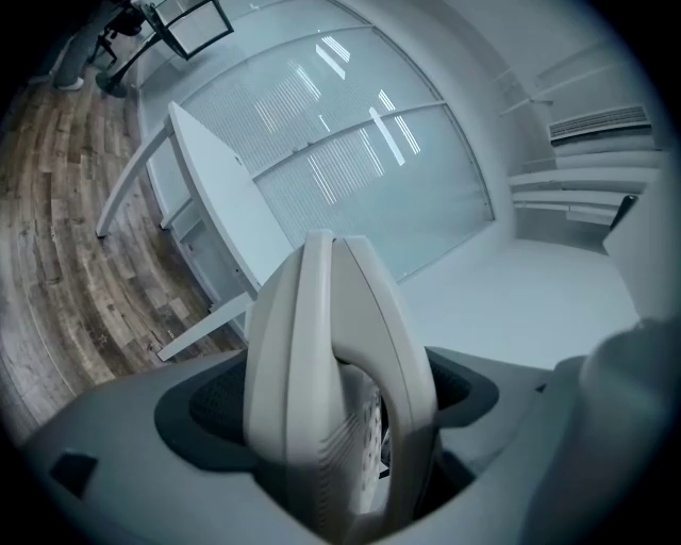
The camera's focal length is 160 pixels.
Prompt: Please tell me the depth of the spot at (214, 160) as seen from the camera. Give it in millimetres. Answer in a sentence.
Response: Its depth is about 444 mm.

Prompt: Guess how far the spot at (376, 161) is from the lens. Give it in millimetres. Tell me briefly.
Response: Roughly 915 mm.

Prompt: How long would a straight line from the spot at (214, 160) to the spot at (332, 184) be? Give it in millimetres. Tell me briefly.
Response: Roughly 661 mm in a straight line.

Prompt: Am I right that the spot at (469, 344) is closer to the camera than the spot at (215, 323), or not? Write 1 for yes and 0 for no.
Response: 0

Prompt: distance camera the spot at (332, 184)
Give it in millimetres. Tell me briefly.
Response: About 930 mm.

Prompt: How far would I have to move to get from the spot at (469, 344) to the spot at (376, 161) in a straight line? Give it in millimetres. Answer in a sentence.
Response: I'd say 1350 mm.

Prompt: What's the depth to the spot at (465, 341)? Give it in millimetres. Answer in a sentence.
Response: It's 861 mm away.

